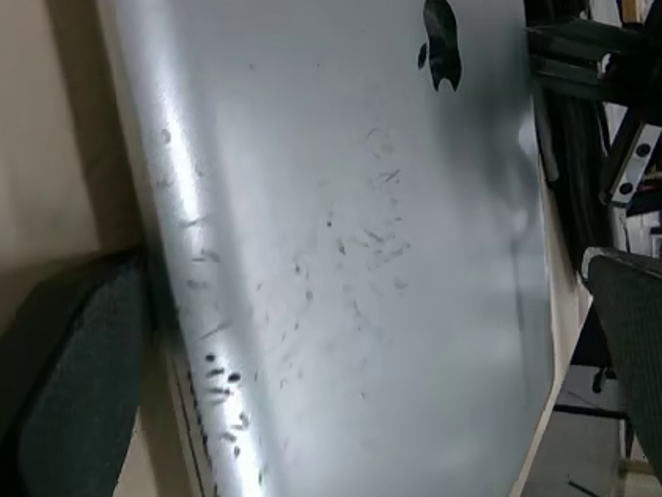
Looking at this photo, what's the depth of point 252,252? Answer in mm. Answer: 94
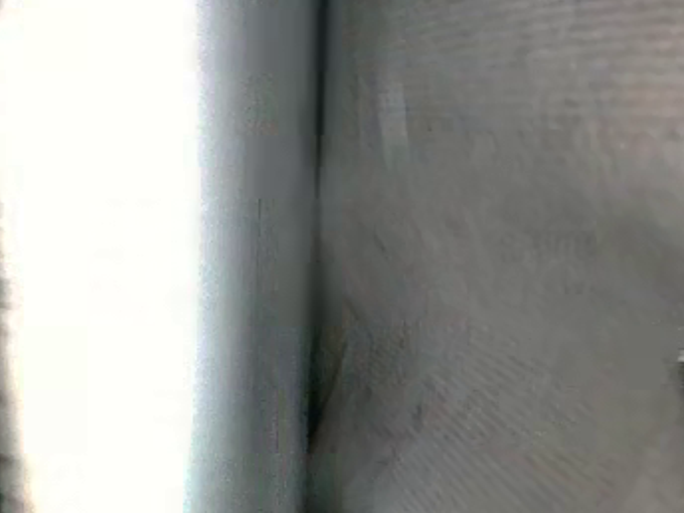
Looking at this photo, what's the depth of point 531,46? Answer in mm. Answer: 94
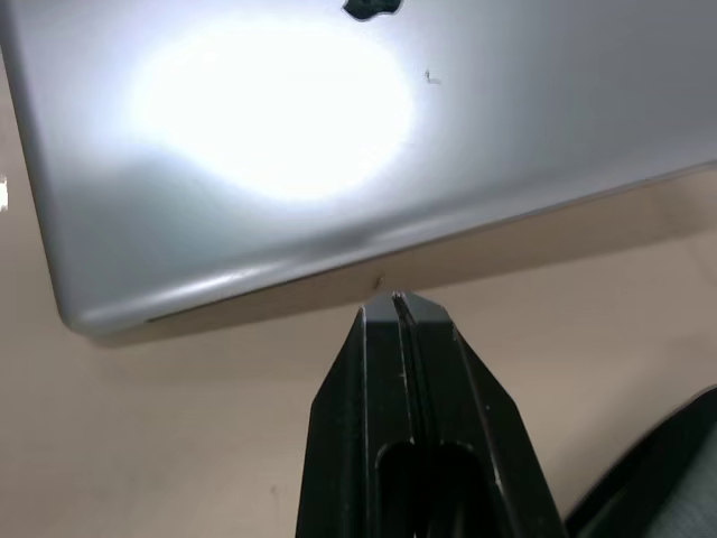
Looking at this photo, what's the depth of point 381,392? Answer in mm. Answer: 65
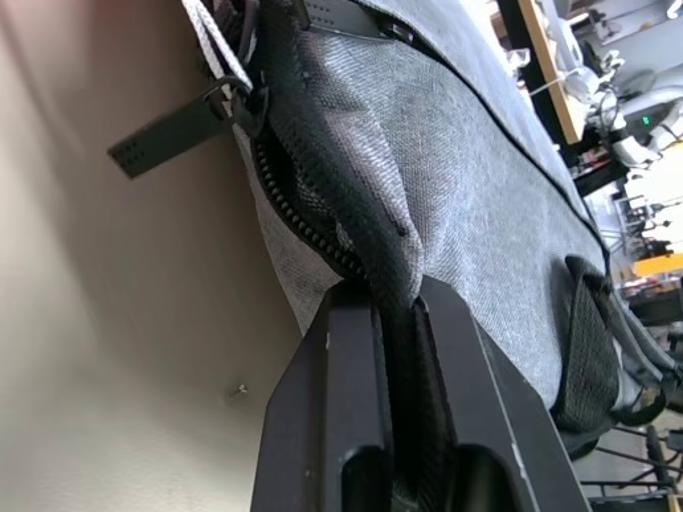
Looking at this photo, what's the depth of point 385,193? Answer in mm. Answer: 82
